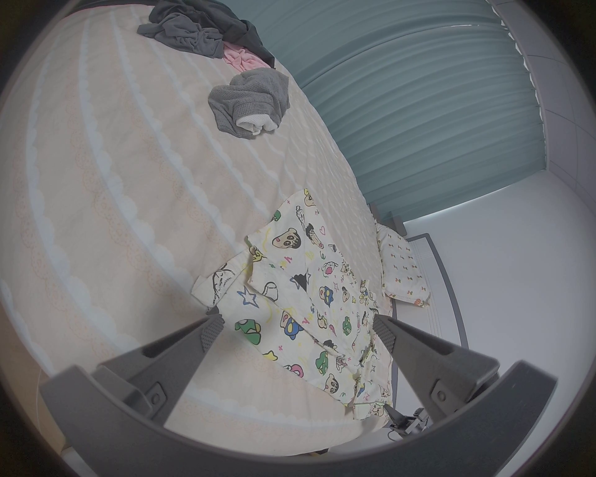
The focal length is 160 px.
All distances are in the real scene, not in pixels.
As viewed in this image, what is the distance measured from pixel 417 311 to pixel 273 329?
3.824 feet

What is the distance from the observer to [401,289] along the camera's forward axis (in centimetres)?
86.0

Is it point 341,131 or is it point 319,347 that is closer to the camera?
point 319,347

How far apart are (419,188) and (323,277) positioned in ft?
5.44

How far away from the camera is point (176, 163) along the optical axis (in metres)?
0.15

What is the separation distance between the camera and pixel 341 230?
1.711 ft

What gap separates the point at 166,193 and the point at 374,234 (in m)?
1.20

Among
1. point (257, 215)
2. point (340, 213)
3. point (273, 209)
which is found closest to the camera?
point (257, 215)

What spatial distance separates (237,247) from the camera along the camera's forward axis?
0.19 metres

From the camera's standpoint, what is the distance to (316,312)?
0.729 ft

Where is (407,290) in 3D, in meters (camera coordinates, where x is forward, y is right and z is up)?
(0.861, 0.699, -0.326)

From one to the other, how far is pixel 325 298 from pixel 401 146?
5.035ft

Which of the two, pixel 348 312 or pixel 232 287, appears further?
pixel 348 312

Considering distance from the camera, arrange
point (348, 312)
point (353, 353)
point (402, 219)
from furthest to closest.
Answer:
point (402, 219), point (348, 312), point (353, 353)

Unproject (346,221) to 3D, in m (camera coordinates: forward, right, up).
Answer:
(0.597, 0.189, 0.066)

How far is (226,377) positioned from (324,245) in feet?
1.01

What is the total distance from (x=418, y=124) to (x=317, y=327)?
5.485ft

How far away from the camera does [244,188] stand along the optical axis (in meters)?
0.23

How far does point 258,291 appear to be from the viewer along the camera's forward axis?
0.532ft

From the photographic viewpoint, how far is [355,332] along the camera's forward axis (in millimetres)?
388

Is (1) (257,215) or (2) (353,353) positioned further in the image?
(2) (353,353)

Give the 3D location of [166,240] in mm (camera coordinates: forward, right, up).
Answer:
(126, -123, -2)

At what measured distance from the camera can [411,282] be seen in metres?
0.89
